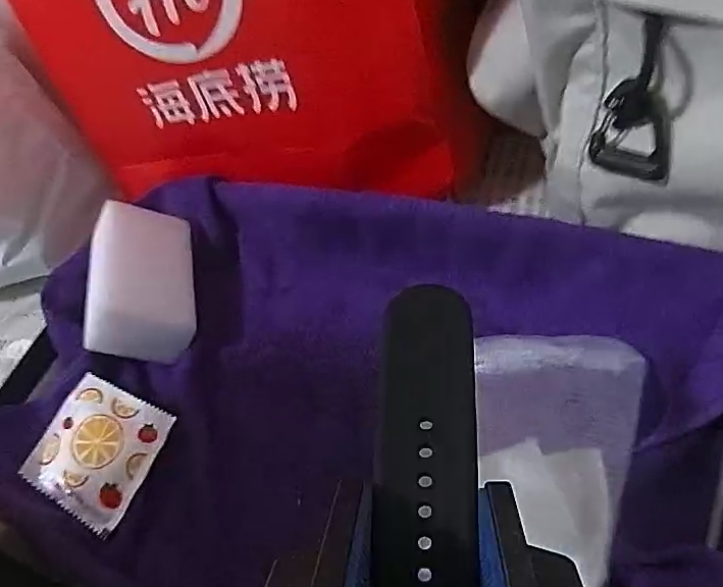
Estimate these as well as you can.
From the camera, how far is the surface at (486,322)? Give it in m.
Looks like 0.266 metres.
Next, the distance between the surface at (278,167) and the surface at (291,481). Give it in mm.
I'd say 166 millimetres.
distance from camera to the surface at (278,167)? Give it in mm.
Close to 328 millimetres.
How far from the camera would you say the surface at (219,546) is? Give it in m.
The surface at (219,546) sits about 0.229 metres away.
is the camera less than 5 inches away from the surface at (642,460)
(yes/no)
no
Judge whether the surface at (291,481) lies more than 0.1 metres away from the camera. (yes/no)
yes
